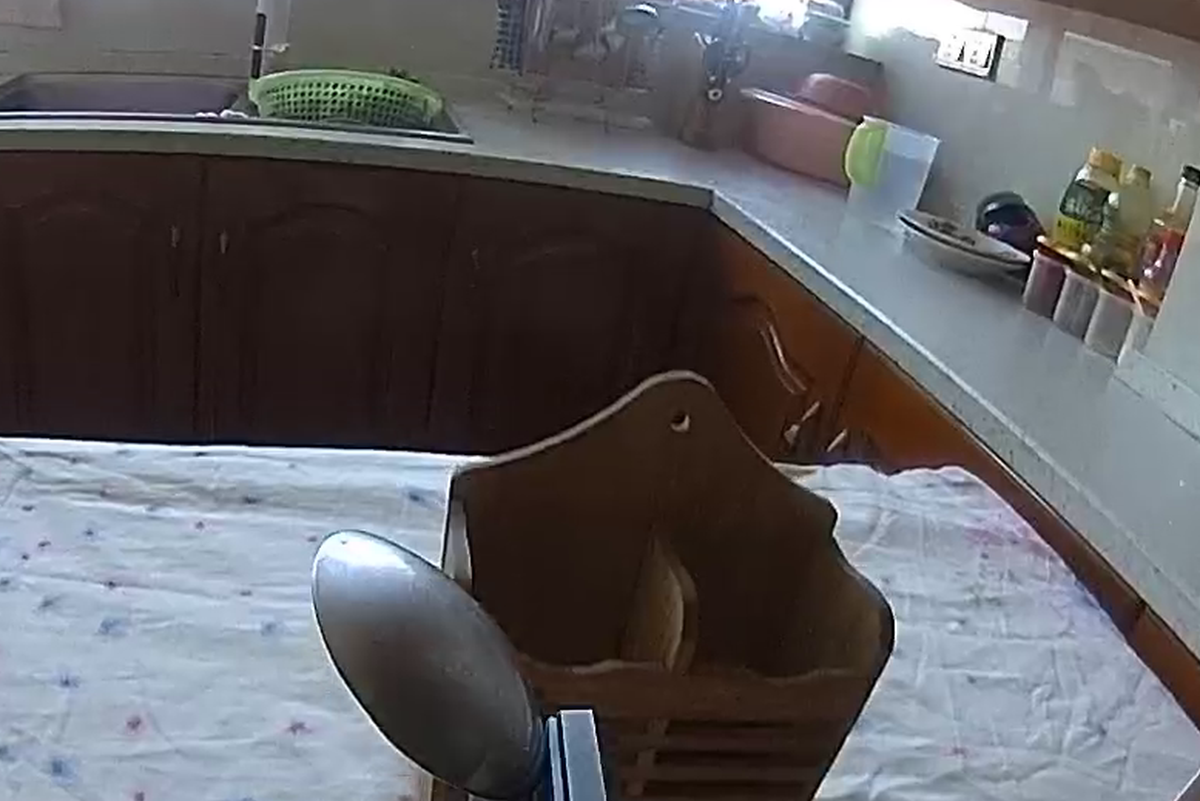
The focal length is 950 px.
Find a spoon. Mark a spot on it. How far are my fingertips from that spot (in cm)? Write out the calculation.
Where the fingertips would meet: pixel (534, 747), depth ≈ 13.1 cm
Spoon: pixel (429, 665), depth ≈ 10.5 cm
Ahead = object depth − fingertip depth = 10.5 − 13.1 = -2.6 cm
Right of the fingertips ≈ -1.2 cm
Down from the fingertips ≈ -1.6 cm
Total distance = √(ahead² + right² + down²) = √((-2.6)² + (-1.2)² + (-1.6)²) = 3.3 cm
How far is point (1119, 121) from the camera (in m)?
1.158
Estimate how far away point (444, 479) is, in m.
0.575
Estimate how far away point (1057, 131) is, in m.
1.298
